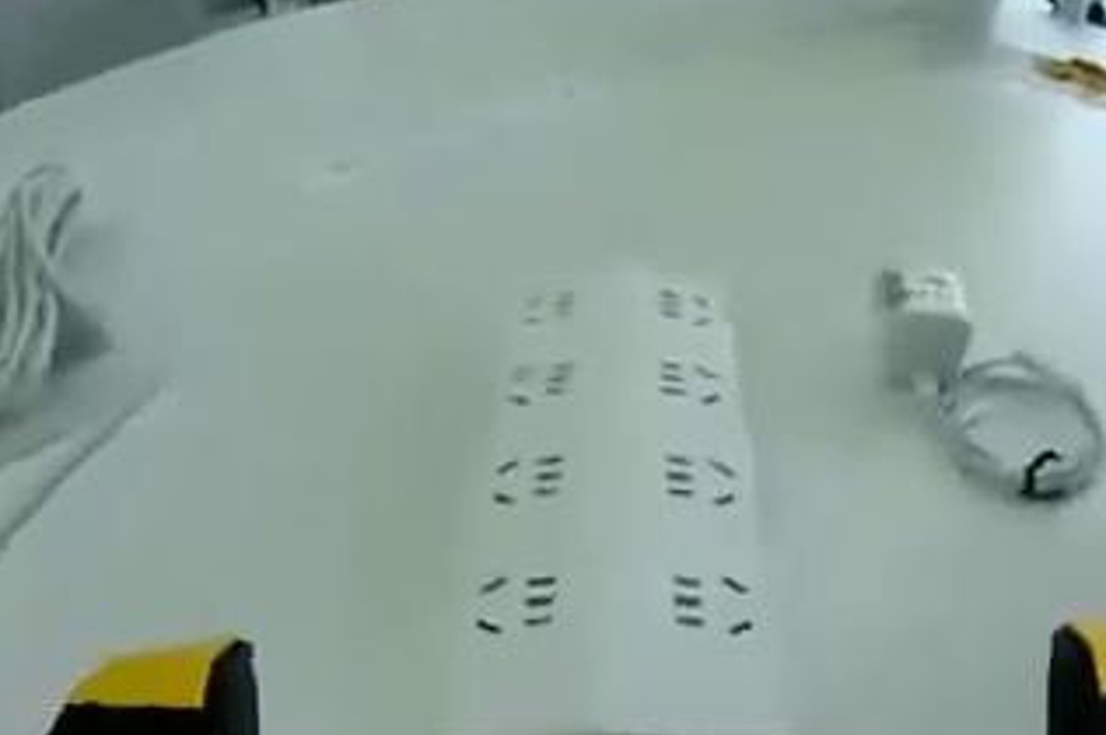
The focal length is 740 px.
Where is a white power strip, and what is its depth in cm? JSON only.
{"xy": [614, 617], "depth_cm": 17.9}
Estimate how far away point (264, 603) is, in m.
0.205
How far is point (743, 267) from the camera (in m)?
0.375
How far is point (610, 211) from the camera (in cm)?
41.8
